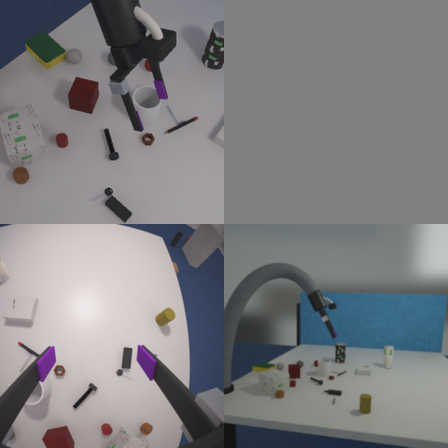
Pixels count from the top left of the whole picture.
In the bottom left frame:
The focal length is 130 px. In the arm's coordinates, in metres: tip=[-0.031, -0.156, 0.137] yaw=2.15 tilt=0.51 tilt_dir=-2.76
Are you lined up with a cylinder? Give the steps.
Cylinder: pixel (106, 429)
Going straight down, the gripper lands at: (86, 363)
Error right in the picture ≈ 0.047 m
Error up in the picture ≈ -0.175 m
Picture right, in the arm's axes = (cos(yaw), sin(yaw)) = (cos(2.15), sin(2.15)) = (-0.547, 0.837)
Picture up, in the arm's axes = (-sin(yaw), cos(yaw)) = (-0.837, -0.547)
Move = error right * picture right + error up * picture up = 0.047 * (-0.547, 0.837) + (-0.175) * (-0.837, -0.547) = (0.121, 0.135) m
Goal = tip + move = (-0.031, -0.156) + (0.121, 0.135) = (0.090, -0.021) m
Distance to move = sqrt(0.121^2 + 0.135^2) = 0.181 m
Lined up (within 0.02 m)? 0.181 >= 0.02, so no
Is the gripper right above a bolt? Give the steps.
Bolt: pixel (85, 395)
Going straight down, the gripper lands at: (86, 363)
Error right in the picture ≈ -0.005 m
Error up in the picture ≈ -0.080 m
Picture right, in the arm's axes = (cos(yaw), sin(yaw)) = (cos(2.15), sin(2.15)) = (-0.547, 0.837)
Picture up, in the arm's axes = (-sin(yaw), cos(yaw)) = (-0.837, -0.547)
Move = error right * picture right + error up * picture up = -0.005 * (-0.547, 0.837) + (-0.080) * (-0.837, -0.547) = (0.070, 0.040) m
Goal = tip + move = (-0.031, -0.156) + (0.070, 0.040) = (0.039, -0.116) m
Distance to move = sqrt(0.070^2 + 0.040^2) = 0.081 m
Lined up (within 0.02 m)? 0.081 >= 0.02, so no
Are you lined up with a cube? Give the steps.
Cube: pixel (58, 438)
Going straight down, the gripper lands at: (86, 363)
Error right in the picture ≈ -0.070 m
Error up in the picture ≈ -0.181 m
Picture right, in the arm's axes = (cos(yaw), sin(yaw)) = (cos(2.15), sin(2.15)) = (-0.547, 0.837)
Picture up, in the arm's axes = (-sin(yaw), cos(yaw)) = (-0.837, -0.547)
Move = error right * picture right + error up * picture up = -0.070 * (-0.547, 0.837) + (-0.181) * (-0.837, -0.547) = (0.190, 0.040) m
Goal = tip + move = (-0.031, -0.156) + (0.190, 0.040) = (0.159, -0.116) m
Distance to move = sqrt(0.190^2 + 0.040^2) = 0.194 m
Lined up (within 0.02 m)? 0.194 >= 0.02, so no
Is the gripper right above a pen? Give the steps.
Pen: pixel (28, 349)
Going straight down, the gripper lands at: (86, 363)
Error right in the picture ≈ -0.158 m
Error up in the picture ≈ 0.031 m
Picture right, in the arm's axes = (cos(yaw), sin(yaw)) = (cos(2.15), sin(2.15)) = (-0.547, 0.837)
Picture up, in the arm's axes = (-sin(yaw), cos(yaw)) = (-0.837, -0.547)
Move = error right * picture right + error up * picture up = -0.158 * (-0.547, 0.837) + 0.031 * (-0.837, -0.547) = (0.060, -0.149) m
Goal = tip + move = (-0.031, -0.156) + (0.060, -0.149) = (0.029, -0.305) m
Distance to move = sqrt(0.060^2 + (-0.149)^2) = 0.161 m
Lined up (within 0.02 m)? 0.161 >= 0.02, so no
